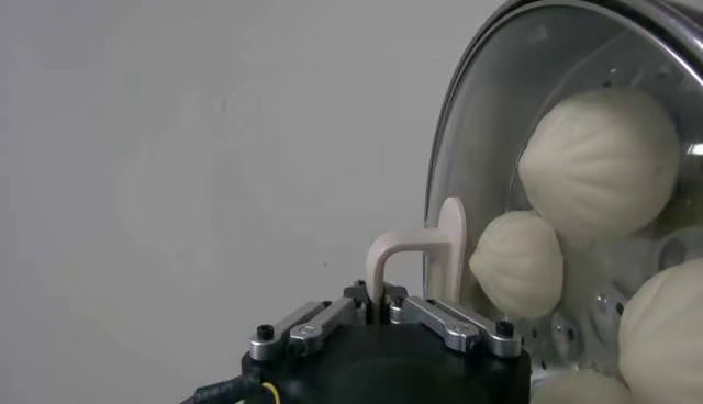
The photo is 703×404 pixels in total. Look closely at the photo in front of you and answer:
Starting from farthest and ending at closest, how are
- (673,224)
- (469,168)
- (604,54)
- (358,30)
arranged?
1. (358,30)
2. (469,168)
3. (604,54)
4. (673,224)

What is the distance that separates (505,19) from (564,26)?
0.106ft

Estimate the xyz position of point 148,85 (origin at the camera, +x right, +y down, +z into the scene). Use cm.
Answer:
(-27.8, -16.8, 49.3)

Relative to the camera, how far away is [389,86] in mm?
490

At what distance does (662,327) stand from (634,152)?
3.27 inches

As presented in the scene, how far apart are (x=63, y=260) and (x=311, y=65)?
0.459 metres

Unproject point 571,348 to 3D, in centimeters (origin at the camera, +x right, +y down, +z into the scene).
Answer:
(14.3, 9.1, 23.4)

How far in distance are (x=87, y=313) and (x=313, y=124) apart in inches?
17.32

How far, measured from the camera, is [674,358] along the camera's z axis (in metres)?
0.108

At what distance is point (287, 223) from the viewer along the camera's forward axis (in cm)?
51.7

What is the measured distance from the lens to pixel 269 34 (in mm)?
480

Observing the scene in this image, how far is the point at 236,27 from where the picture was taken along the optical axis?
47.9 centimetres

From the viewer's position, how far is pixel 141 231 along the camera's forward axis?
0.520 m

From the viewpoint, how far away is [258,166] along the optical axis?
50.5 cm

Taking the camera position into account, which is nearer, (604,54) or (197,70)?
(604,54)

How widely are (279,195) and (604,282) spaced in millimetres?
397

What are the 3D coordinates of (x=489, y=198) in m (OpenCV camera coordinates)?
(0.111, -0.008, 0.290)

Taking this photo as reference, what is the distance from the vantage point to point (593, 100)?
0.177m

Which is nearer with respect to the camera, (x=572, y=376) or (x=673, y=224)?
(x=673, y=224)

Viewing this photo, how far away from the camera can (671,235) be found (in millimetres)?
165

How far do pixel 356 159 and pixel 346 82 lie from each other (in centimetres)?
10.4

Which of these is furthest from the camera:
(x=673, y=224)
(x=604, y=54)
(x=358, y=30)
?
(x=358, y=30)
